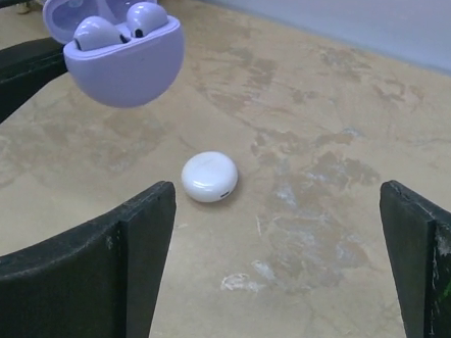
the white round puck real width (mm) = 47
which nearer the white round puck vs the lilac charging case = lilac charging case
